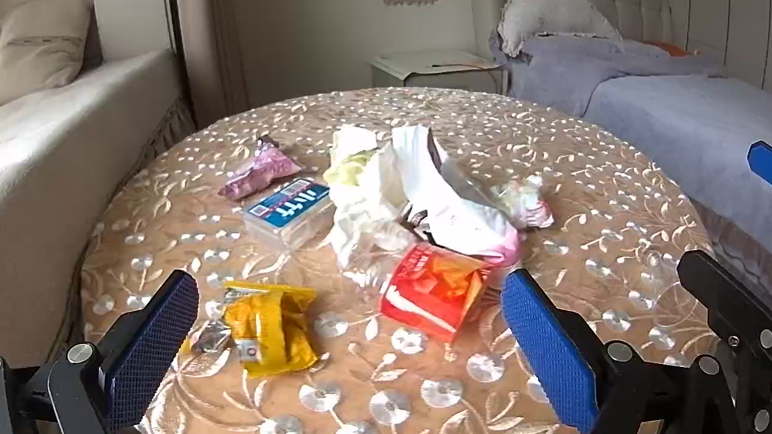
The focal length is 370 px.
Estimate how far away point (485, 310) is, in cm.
25.2
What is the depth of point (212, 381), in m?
0.210
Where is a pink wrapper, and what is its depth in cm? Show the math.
Location: (266, 166)
Edges: (236, 200), (281, 152)
Size in the image = √((281 - 236)² + (200 - 152)²) = 66 px
Real size ≈ 7.7 cm
Depth = focal length · real size / size in the image = 370 · 7.7 / 66 = 43.2 cm
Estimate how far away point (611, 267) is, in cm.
26.6
